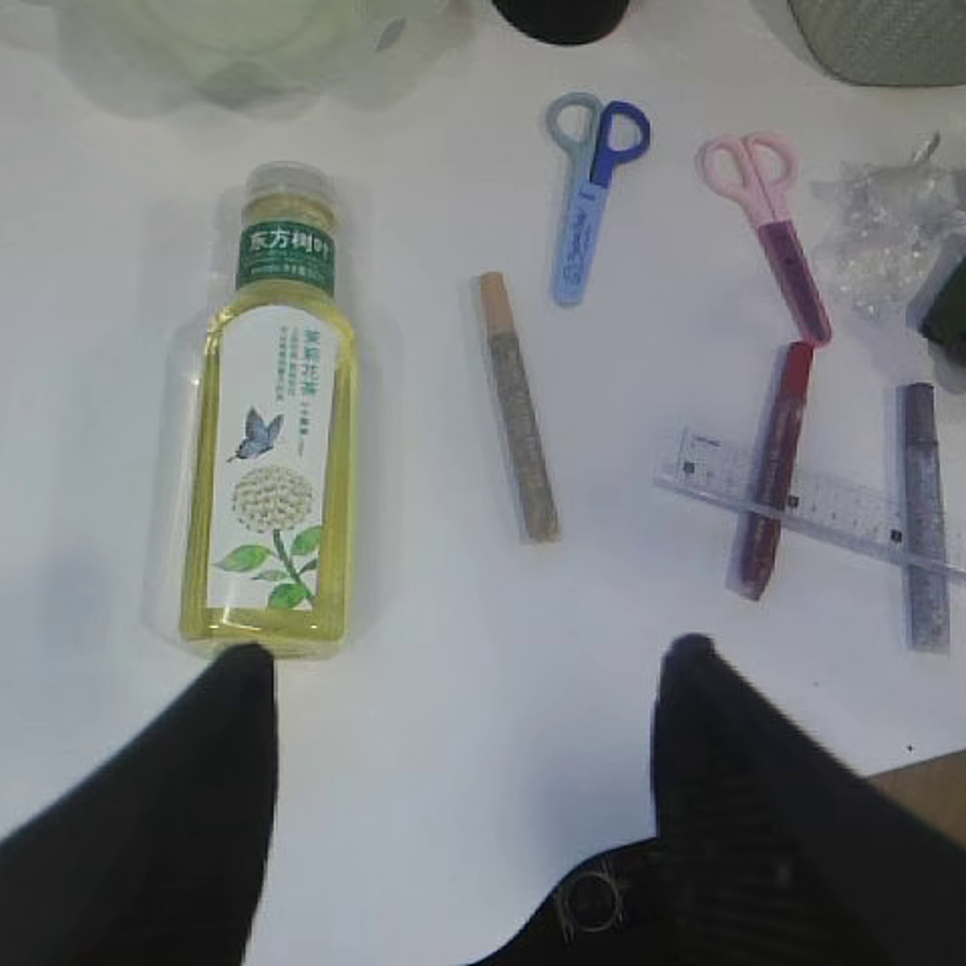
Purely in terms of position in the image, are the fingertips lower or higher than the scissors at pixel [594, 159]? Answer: The fingertips are lower in the image.
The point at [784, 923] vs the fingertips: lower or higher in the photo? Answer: The point at [784, 923] is lower in the photo.
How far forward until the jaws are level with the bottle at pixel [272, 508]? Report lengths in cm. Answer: 22.0 centimetres from the fingertips.
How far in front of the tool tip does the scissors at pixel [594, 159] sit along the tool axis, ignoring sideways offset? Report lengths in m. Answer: 0.415 metres forward.
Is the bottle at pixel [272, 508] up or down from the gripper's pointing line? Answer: You'd move down.
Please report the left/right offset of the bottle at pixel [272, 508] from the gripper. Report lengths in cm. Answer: Close to 6.7 centimetres left.
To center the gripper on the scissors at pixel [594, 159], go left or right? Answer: Hmm, right.
